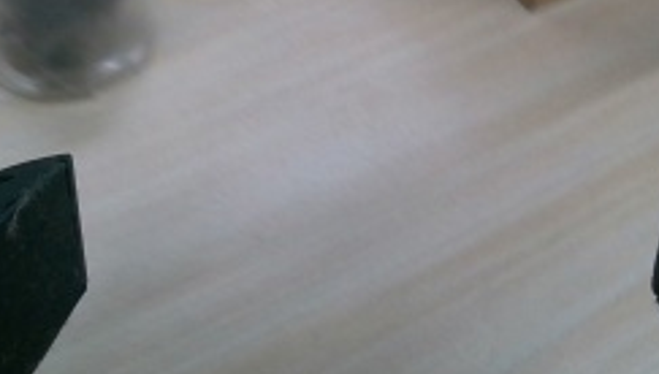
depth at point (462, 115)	173mm
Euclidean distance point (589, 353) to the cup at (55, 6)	157mm
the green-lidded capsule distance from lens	not in this picture
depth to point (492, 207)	159mm
